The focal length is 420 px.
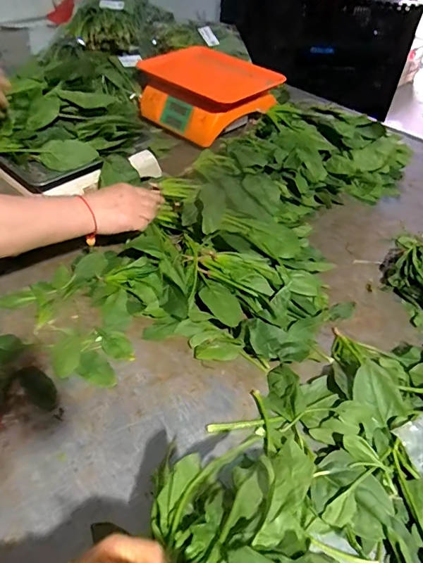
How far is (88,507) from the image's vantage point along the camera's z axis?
0.43 meters

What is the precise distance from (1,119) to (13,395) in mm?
435

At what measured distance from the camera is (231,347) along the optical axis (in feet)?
1.86

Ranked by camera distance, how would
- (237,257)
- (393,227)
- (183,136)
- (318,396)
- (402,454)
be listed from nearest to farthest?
1. (402,454)
2. (318,396)
3. (237,257)
4. (393,227)
5. (183,136)

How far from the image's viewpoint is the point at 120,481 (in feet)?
1.47

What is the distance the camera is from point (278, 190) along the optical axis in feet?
2.23

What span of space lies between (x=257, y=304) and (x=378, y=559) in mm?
335

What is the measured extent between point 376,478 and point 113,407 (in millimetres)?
308

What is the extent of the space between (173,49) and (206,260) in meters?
0.75

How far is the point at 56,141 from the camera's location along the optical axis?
2.243ft

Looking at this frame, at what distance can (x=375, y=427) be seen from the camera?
0.49m

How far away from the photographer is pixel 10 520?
41.7 cm

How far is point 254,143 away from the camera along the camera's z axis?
0.77 m

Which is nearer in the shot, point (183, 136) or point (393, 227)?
point (393, 227)

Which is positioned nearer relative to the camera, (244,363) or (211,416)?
(211,416)

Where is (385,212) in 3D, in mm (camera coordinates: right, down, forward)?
(343, -136, 819)

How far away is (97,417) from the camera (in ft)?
1.63

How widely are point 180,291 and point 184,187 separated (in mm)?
202

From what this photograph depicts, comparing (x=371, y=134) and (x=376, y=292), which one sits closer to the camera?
(x=376, y=292)

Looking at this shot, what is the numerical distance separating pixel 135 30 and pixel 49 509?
1.11 meters

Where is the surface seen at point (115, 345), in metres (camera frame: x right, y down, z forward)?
(-0.130, 0.087, 0.563)

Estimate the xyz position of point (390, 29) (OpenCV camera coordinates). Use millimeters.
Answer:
(817, -1148, 1899)

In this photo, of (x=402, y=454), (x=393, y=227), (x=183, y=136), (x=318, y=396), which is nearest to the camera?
(x=402, y=454)
